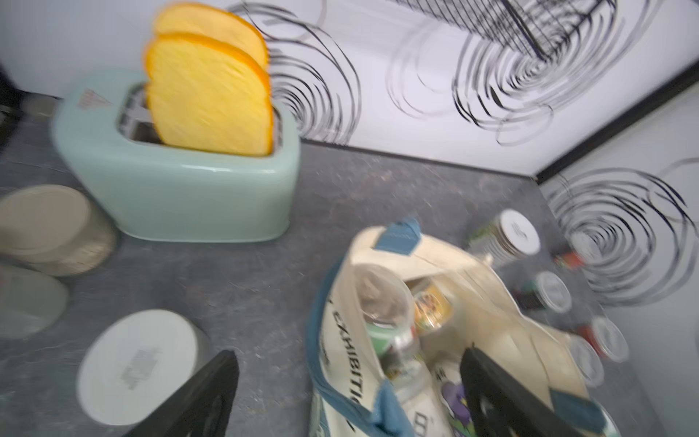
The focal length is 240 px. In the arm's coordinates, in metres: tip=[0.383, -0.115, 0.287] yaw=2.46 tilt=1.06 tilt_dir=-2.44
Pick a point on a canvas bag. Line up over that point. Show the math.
Canvas bag: pixel (355, 407)
Where the gripper would land: (281, 376)
Gap right in the image ~ 0.038 m
Gap up in the image ~ -0.020 m
Image right, in the arm's axes = (cos(yaw), sin(yaw)) = (cos(2.46), sin(2.46)) = (-0.777, 0.630)
Image up, in the arm's axes = (-sin(yaw), cos(yaw)) = (-0.630, -0.777)
Move = gap right * image right + gap up * image up = 0.038 * (-0.777, 0.630) + (-0.020) * (-0.630, -0.777) = (-0.017, 0.039) m
Goal = tip + move = (0.383, -0.115) + (-0.017, 0.039) = (0.366, -0.076) m
Distance to move = sqrt((-0.017)**2 + 0.039**2) = 0.043 m
Lined up already (within 0.02 m)? 0.043 >= 0.02, so no
